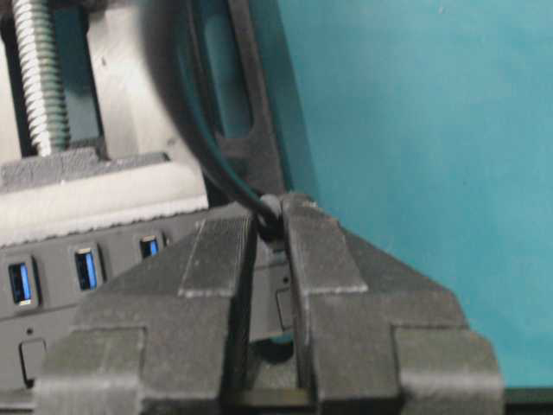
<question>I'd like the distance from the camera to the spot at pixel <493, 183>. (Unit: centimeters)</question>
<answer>I'd say 24.5 centimeters.</answer>
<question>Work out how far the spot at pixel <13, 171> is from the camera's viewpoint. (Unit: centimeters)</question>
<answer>Maybe 18.8 centimeters.</answer>
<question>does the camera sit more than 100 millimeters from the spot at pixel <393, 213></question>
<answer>yes</answer>
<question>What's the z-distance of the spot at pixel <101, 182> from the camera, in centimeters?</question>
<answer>That's 18.3 centimeters.</answer>
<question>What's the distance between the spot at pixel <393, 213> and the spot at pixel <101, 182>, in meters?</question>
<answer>Approximately 0.123 meters.</answer>
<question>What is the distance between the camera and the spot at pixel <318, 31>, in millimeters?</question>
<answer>I'd estimate 248 millimeters.</answer>
